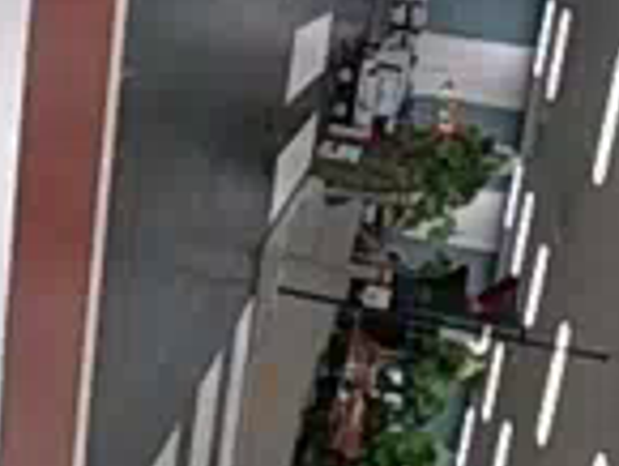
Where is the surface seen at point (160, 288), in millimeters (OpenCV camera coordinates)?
(-678, 242, 4196)

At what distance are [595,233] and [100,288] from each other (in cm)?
605.0

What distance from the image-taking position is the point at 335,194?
894.2cm

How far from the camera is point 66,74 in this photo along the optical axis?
8.820 feet

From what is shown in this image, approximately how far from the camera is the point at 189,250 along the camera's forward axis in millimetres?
4595

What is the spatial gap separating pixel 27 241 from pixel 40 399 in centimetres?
64.0

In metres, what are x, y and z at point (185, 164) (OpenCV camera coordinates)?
(-0.565, -0.315, 4.172)

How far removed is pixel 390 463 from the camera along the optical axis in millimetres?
10647

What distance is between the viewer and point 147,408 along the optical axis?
4.363m

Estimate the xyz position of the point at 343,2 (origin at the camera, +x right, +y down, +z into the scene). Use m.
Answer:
(0.319, -2.203, 8.661)

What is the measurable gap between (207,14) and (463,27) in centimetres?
983.5

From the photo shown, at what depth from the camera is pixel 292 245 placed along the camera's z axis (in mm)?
7721

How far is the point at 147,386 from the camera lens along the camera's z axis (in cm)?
429.0

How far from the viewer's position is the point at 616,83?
8.362 m

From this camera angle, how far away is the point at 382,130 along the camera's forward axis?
374.80 inches
